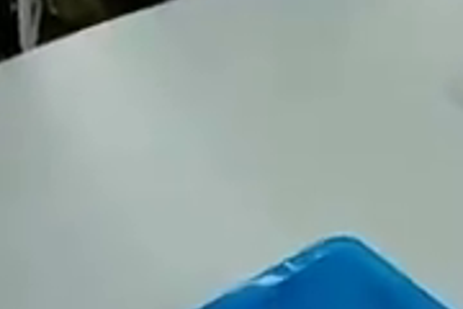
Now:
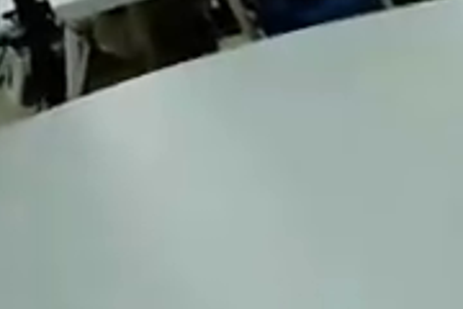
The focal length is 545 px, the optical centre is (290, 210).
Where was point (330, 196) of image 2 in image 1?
[287, 122]
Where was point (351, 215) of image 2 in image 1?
[307, 136]
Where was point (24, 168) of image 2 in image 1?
out of view
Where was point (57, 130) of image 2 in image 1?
[17, 77]
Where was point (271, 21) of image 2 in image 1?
out of view
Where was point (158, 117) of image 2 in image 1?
[117, 59]
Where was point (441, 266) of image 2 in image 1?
[395, 179]
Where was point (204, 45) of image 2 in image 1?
out of view
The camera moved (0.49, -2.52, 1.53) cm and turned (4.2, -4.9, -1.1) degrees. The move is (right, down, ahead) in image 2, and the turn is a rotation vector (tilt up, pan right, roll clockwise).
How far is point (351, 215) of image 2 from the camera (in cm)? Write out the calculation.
Match in image 1: (307, 136)
Lens distortion: small
With the camera's turn undone = (307, 136) rotated by (-4.2, 4.9, 1.1) degrees = (355, 177)
Parallax in y = 177 − 215 = -38 px
Pixels from centre = 177 − 210 = -33 px
Depth = (focal length × move down − pixels from centre × move ahead) / parallax = (545 × (-2.52) − (-33) × 1.53) / (-38) = (-1373.4 − (-50.49)) / (-38) = -1322.91 / (-38) = 34.8 cm
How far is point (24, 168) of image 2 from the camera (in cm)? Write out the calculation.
Match in image 1: out of view, so can't triangulate
Estimated depth ≈ 48.5 cm
